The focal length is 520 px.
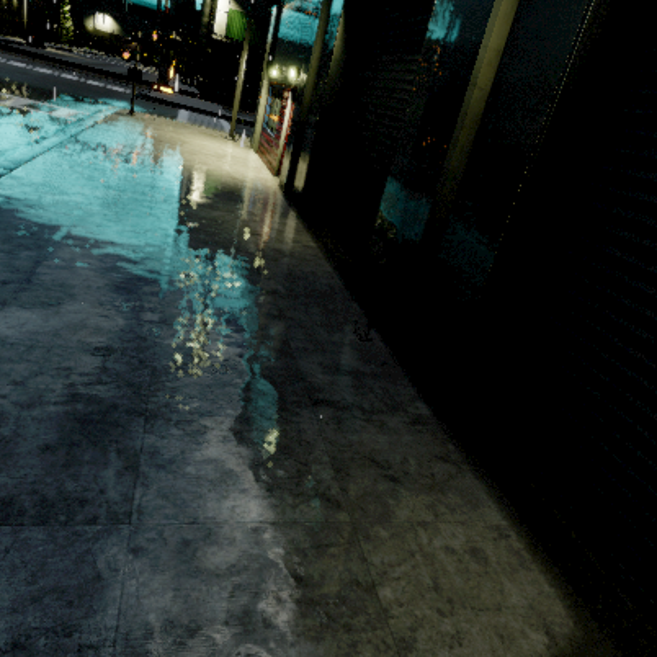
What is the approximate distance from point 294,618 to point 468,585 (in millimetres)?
1033

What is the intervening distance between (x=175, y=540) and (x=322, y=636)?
0.89 m

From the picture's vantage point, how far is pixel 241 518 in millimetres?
3015

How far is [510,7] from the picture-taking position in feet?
15.0

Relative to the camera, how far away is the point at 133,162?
11.8 meters

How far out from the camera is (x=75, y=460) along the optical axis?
3.15 m

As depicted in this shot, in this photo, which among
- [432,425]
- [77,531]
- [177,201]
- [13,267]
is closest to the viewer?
[77,531]

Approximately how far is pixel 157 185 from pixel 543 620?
31.9 ft

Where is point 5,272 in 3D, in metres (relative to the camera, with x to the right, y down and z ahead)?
(-3.12, -0.55, 5.21)

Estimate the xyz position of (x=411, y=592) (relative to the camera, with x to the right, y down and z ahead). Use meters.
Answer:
(0.45, 1.41, 2.81)

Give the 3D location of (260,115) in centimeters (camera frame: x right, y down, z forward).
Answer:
(-248, -790, 1936)

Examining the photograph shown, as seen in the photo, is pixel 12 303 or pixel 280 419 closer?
pixel 280 419

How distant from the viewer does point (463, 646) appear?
2582mm

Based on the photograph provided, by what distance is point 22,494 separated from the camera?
9.31 feet

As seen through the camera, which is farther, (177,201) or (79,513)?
(177,201)

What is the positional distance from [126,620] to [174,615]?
197mm

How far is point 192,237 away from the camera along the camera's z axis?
25.3ft

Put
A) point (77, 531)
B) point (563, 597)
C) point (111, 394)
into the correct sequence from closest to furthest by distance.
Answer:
point (77, 531) < point (563, 597) < point (111, 394)

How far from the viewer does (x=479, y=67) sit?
4.76 m

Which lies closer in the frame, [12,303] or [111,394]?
[111,394]

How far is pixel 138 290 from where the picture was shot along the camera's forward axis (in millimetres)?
5557

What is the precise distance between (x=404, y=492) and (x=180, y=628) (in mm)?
1678

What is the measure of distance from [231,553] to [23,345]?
2.49 meters
